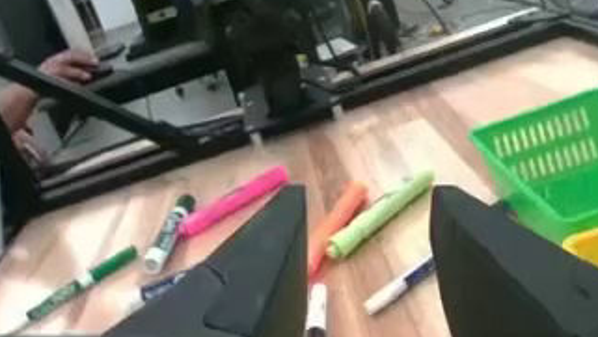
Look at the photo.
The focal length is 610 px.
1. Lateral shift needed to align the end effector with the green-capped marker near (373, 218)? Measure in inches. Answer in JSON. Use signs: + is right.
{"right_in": 1.5}
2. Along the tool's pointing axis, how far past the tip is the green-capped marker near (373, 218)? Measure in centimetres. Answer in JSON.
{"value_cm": 31.7}
